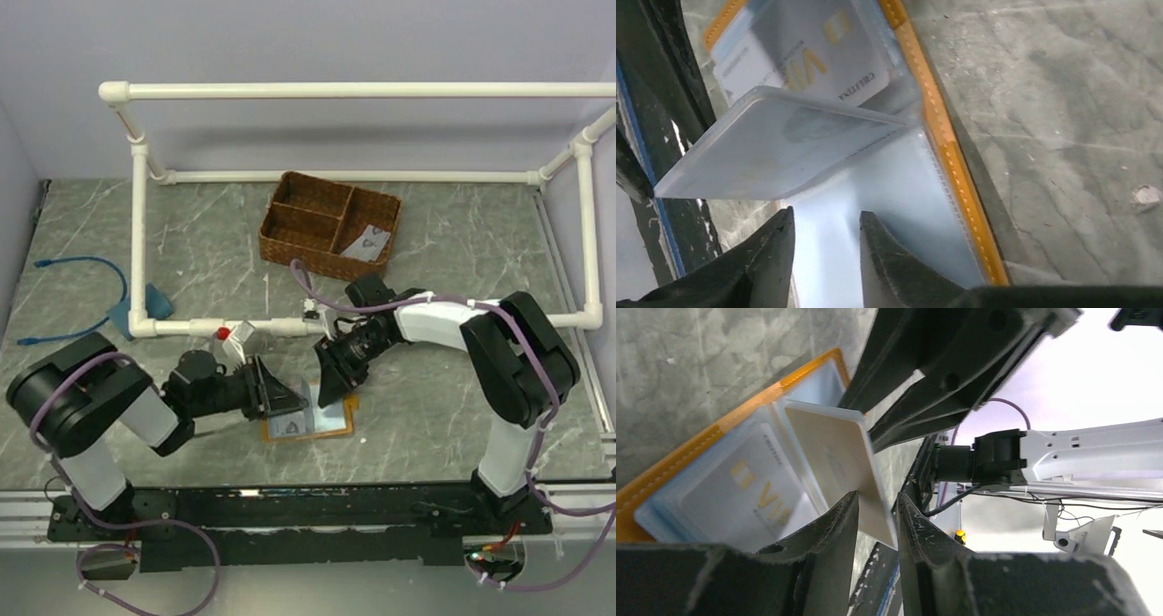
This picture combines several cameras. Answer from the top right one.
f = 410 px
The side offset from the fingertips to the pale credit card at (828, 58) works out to 1mm to the right.
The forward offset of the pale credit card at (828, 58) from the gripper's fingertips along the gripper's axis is 42mm.
